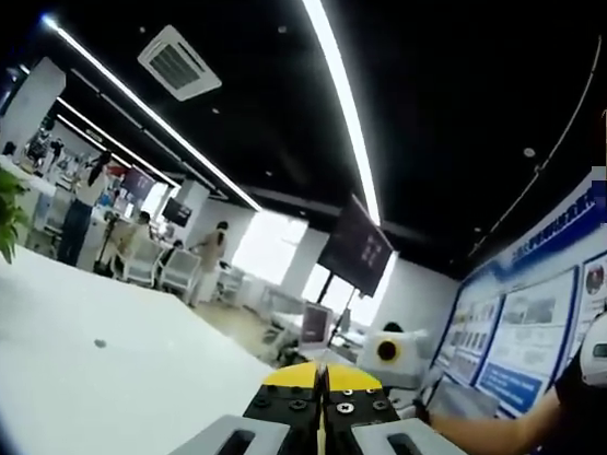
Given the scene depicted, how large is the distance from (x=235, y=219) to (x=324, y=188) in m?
3.271

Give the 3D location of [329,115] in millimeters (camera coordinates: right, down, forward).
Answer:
(244, -1156, 2168)

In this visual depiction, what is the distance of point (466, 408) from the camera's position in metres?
0.746

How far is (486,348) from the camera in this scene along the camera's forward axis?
5.255 feet

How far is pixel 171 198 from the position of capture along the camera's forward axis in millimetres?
3222

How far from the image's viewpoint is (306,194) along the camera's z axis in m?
4.425

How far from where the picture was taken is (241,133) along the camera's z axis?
121.62 inches

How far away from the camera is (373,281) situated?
1.267 meters

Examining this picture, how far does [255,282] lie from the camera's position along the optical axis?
201.25 inches

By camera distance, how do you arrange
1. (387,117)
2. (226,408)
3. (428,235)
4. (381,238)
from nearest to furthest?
(226,408) → (381,238) → (387,117) → (428,235)

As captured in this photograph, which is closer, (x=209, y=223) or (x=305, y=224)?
(x=305, y=224)

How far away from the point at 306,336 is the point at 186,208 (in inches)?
130.43

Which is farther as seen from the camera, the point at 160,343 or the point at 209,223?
the point at 209,223

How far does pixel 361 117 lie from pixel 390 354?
1.966 m

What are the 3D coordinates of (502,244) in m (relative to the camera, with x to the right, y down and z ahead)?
(2.767, 0.139, 2.351)

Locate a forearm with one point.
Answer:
(491, 435)

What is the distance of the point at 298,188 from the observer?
4320 mm

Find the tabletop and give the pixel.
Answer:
(103, 397)

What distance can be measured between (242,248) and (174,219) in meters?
2.631
